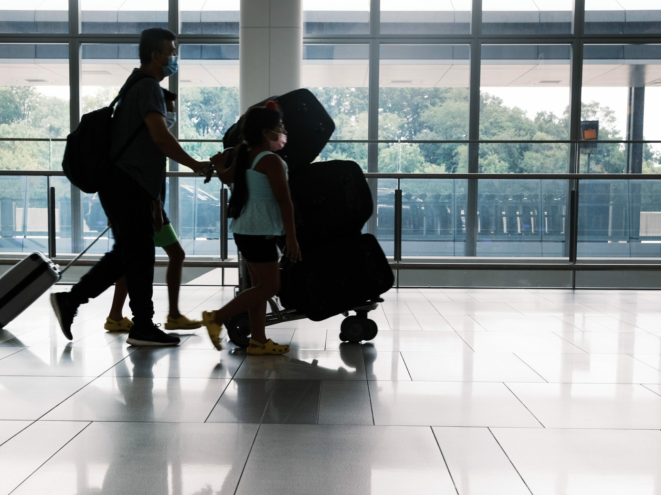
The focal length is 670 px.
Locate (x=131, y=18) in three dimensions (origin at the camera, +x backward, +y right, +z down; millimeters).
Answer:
(-9111, -2733, -3144)

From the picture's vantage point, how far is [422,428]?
2.20 metres

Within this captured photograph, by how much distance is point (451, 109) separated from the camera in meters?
9.21

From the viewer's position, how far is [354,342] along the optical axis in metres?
3.65

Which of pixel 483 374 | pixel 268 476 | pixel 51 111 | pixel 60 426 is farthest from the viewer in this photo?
pixel 51 111

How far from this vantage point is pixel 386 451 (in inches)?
77.7

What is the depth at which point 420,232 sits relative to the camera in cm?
642

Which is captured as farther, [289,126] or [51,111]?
[51,111]

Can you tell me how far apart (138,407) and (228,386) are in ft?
1.41

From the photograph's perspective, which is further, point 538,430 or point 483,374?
point 483,374

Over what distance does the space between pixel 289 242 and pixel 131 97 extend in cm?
112

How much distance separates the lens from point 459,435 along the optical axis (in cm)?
214

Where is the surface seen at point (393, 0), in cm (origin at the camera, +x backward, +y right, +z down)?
(-926, 86, -339)

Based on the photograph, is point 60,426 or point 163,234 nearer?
point 60,426

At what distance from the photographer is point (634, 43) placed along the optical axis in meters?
9.30

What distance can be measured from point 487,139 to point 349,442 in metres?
7.28

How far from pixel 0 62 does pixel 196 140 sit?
3912 mm

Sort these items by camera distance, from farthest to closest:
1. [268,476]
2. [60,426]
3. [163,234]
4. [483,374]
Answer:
[163,234] > [483,374] > [60,426] > [268,476]

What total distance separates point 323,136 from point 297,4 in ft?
12.2

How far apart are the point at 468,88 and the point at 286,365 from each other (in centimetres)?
697

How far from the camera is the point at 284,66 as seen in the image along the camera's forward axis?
6829mm

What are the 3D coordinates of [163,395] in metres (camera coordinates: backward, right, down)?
(-2.54, -0.64, 0.57)

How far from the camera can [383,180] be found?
6380mm
